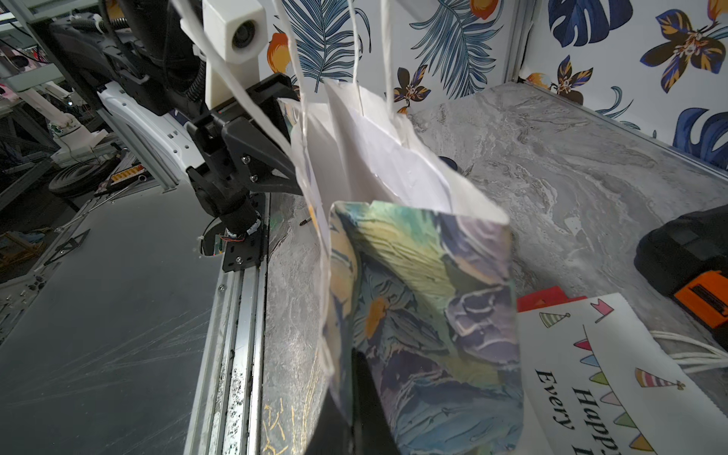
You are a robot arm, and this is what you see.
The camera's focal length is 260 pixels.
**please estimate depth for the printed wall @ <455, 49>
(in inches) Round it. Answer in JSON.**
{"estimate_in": 28}

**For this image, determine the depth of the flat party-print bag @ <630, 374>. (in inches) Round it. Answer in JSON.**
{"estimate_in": 10}

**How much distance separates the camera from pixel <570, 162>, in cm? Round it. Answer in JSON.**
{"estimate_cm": 47}

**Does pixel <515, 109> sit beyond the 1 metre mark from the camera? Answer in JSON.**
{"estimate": false}

